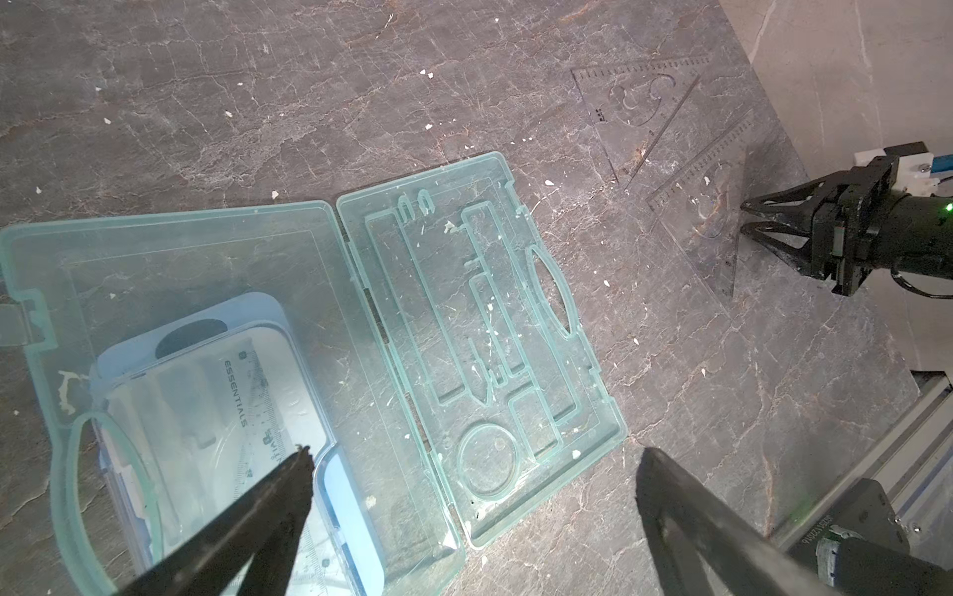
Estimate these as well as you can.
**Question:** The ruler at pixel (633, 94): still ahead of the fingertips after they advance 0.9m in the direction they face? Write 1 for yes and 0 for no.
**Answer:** 0

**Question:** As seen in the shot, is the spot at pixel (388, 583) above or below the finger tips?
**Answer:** below

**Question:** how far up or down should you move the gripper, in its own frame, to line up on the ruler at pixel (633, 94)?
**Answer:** 0.099m up

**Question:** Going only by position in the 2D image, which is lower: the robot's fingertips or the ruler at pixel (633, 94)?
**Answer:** the robot's fingertips

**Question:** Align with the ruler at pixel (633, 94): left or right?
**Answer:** right

